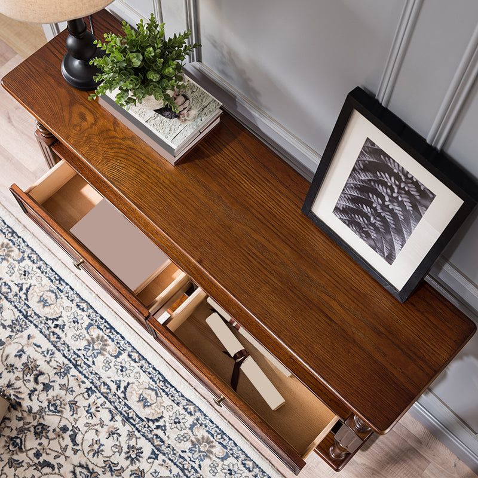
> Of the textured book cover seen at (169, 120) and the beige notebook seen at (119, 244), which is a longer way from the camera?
The beige notebook
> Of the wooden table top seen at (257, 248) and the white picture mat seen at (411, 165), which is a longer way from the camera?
The wooden table top
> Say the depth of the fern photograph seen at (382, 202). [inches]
~81.9 in
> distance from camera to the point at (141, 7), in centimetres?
~248.5 cm
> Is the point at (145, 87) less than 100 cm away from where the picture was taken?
No
